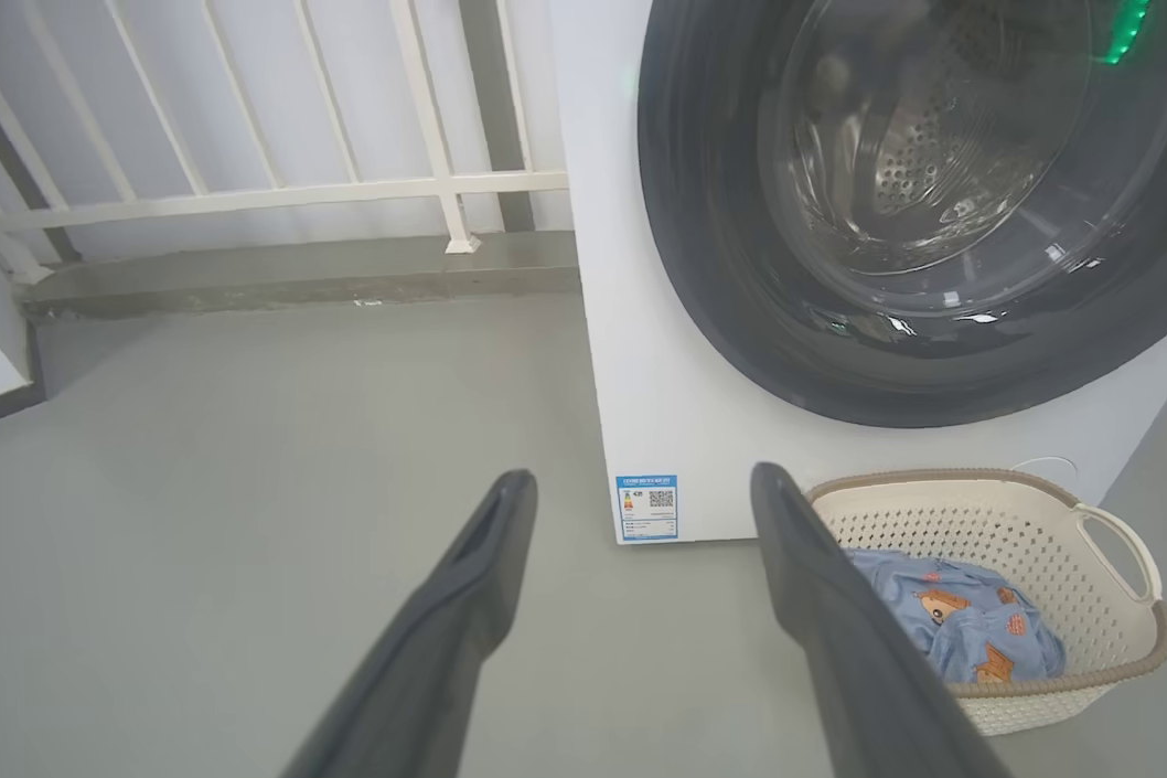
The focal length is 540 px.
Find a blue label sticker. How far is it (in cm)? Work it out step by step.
Position in the image: (646, 494)
Edges: (620, 508), (677, 507)
Size in the image = √((677 − 620)² + (508 − 507)²) = 57 px
Actual size ≈ 5.9 cm
Depth = focal length × actual size ÷ size in the image = 540 × 5.9 ÷ 57 = 55.9 cm
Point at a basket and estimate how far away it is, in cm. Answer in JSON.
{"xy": [995, 520], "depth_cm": 55.7}
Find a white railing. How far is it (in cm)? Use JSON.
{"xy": [446, 185], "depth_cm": 109.4}
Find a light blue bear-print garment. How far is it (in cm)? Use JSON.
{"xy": [971, 621], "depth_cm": 45.2}
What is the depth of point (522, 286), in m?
1.149
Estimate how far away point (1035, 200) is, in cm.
45.0
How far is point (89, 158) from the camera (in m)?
1.023
